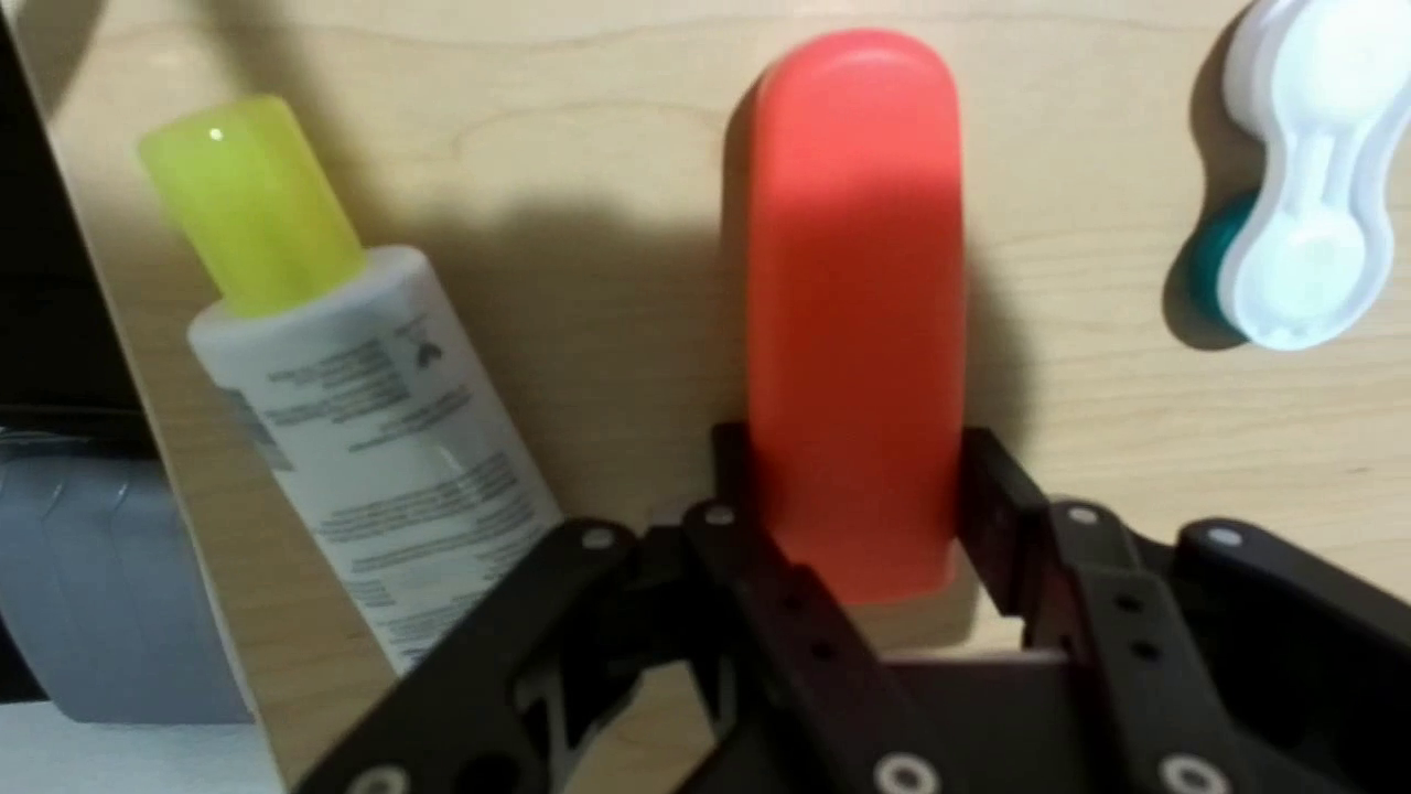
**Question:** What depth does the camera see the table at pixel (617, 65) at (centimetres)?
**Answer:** That's 13.9 cm.

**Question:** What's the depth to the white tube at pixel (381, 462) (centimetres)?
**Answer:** It's 13.9 cm away.

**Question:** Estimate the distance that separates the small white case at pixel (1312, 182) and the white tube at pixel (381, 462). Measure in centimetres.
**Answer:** About 16.8 cm apart.

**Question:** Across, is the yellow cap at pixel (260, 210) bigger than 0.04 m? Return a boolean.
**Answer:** False

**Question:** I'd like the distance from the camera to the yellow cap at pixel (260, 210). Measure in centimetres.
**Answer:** 12.2 cm or so.

